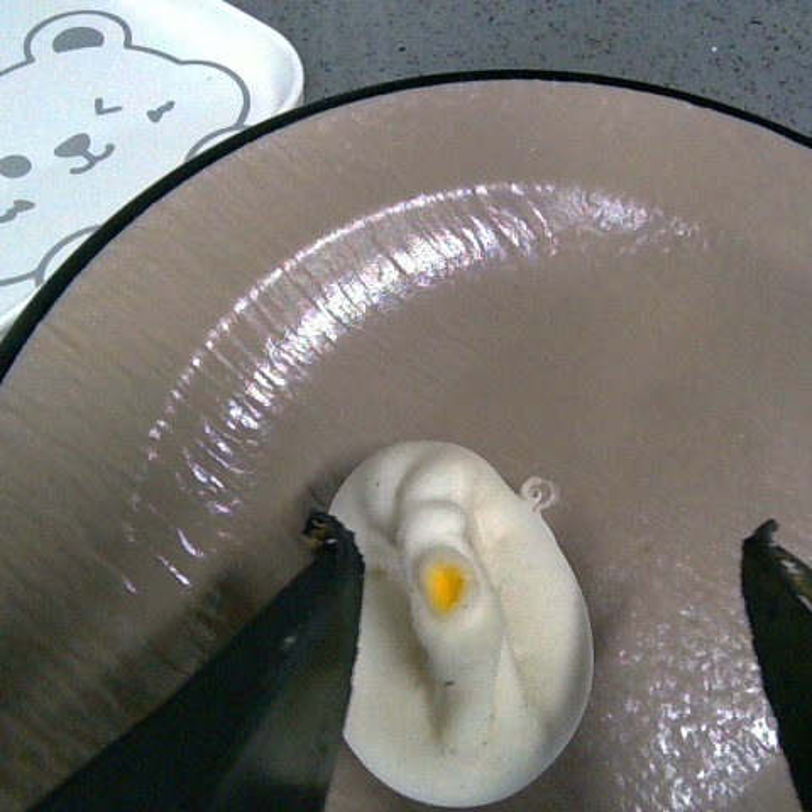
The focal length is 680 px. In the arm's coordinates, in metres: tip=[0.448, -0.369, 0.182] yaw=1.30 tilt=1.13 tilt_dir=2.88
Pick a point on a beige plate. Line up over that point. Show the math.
Beige plate: at (625, 291)
Spot straight below the gripper: (538, 592)
Gap right in the picture ≈ 0.024 m
Gap up in the picture ≈ 0.078 m
Picture right, in the arm's axes = (cos(yaw), sin(yaw)) = (cos(1.30), sin(1.30)) = (0.267, 0.964)
Picture up, in the arm's axes = (-sin(yaw), cos(yaw)) = (-0.964, 0.267)
Move = gap right × picture right + gap up × picture up = 0.024 × (0.267, 0.964) + 0.078 × (-0.964, 0.267) = (-0.069, 0.044) m
Target = tip + move = (0.448, -0.369) + (-0.069, 0.044) = (0.379, -0.325) m
Distance to move = √((-0.069)² + 0.044²) = 0.082 m
Lined up before the move (within 0.02 m)? 0.082 ≥ 0.02, so no
